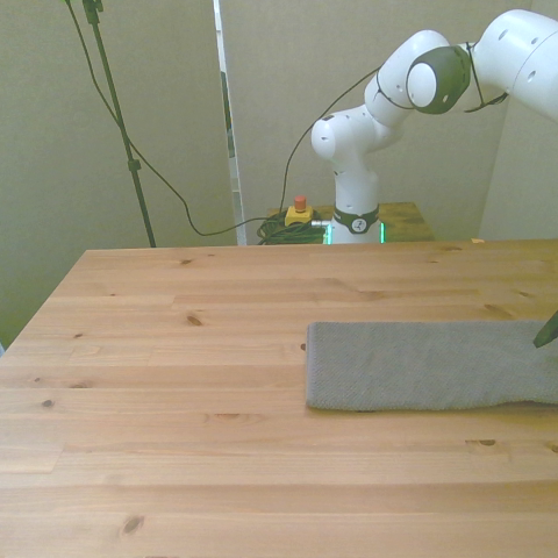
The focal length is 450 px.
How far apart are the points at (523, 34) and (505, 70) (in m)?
0.050
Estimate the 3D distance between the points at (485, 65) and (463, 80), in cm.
3.7
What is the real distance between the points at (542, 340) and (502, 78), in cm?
39.7
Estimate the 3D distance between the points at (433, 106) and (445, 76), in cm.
5.3
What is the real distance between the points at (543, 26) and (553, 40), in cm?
3.2
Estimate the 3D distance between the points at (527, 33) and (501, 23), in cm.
4.9
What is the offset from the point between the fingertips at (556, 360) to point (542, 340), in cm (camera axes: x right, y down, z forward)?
-3.2, -3.2, -2.3
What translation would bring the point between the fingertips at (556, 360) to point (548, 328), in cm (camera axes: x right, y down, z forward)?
-2.4, -4.7, -2.1
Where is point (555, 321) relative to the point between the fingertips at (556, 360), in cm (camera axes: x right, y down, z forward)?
-1.7, -5.7, -2.7
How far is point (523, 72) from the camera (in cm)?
65.0
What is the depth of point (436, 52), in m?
0.725
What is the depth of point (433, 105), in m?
0.759
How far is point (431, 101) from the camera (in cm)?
75.4
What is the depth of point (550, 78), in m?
0.624
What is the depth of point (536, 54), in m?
0.632
